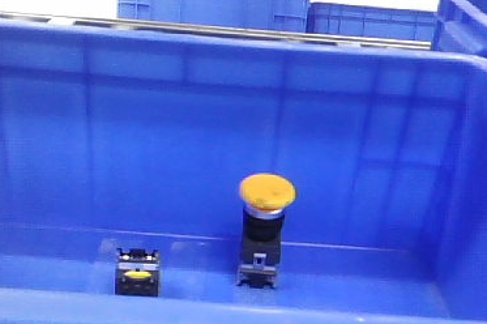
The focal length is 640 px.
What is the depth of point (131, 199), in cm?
48.7
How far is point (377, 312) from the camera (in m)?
0.440
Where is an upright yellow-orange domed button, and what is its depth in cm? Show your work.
Location: (267, 192)
Endpoints: (239, 192), (295, 192)
Apparent size = 295 - 239 = 56 px
Real size ≈ 3.7 cm
Distance = focal length · real size / apparent size = 640 · 3.7 / 56 = 42.3 cm
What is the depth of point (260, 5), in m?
1.177
